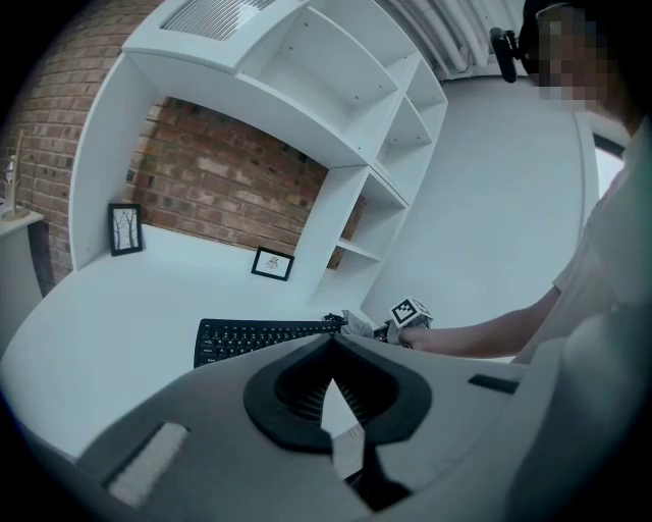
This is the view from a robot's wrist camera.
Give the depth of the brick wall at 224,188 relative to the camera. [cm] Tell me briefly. The depth at the brick wall at 224,188 is 48.6 cm.
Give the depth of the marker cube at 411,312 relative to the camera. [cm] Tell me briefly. The depth at the marker cube at 411,312 is 33.3 cm.
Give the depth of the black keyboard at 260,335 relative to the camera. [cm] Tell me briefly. The depth at the black keyboard at 260,335 is 30.1 cm.
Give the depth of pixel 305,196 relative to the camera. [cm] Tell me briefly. The depth at pixel 305,196 is 66.3 cm.
